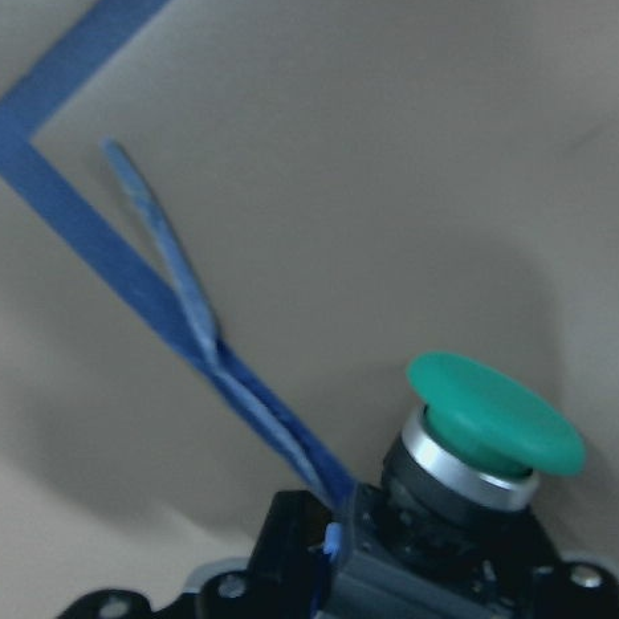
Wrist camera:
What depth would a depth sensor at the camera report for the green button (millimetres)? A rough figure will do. I'd estimate 126 mm.
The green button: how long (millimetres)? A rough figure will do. Around 42 mm, longest side.
